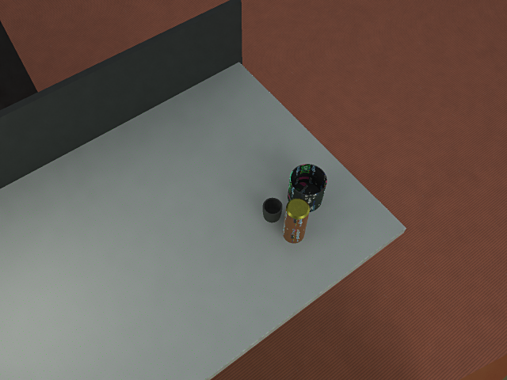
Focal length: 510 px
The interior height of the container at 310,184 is 8.1 centimetres.
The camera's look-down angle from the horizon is 59°.
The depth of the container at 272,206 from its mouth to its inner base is 4.2 centimetres.
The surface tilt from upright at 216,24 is 0°.
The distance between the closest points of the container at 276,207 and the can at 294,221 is 2.3 centimetres.
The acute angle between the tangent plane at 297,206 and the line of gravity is 90°.
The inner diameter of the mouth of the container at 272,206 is 4.1 centimetres.
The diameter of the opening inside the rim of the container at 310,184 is 8.5 centimetres.
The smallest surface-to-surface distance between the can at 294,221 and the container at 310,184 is 3.8 centimetres.
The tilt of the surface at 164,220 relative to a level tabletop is 0°.
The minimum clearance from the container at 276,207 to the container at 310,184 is 3.1 centimetres.
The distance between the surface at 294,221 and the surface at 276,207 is 14.6 centimetres.
